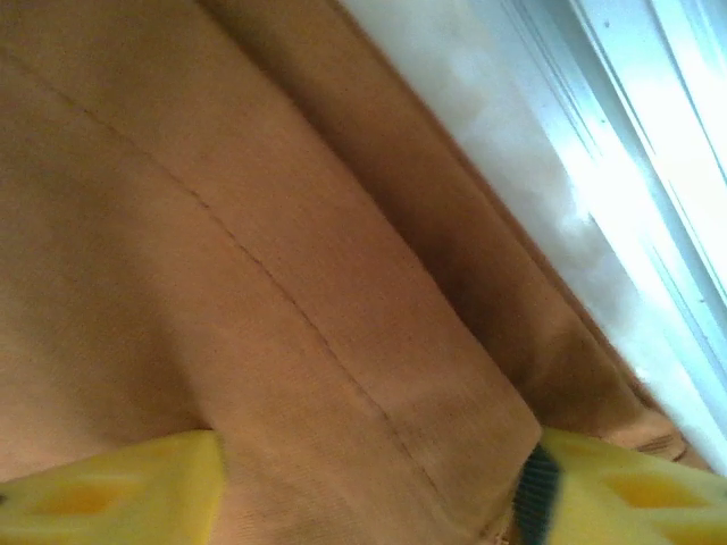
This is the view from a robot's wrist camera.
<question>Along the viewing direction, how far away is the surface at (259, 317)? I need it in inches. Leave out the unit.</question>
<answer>2.9</answer>
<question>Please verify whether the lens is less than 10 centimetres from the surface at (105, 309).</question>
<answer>yes</answer>
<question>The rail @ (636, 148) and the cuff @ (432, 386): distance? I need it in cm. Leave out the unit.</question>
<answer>5.3</answer>
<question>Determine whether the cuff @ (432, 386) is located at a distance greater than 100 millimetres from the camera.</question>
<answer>no</answer>
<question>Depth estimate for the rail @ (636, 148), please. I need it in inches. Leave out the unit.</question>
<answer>3.0</answer>
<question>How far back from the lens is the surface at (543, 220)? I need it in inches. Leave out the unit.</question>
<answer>3.1</answer>
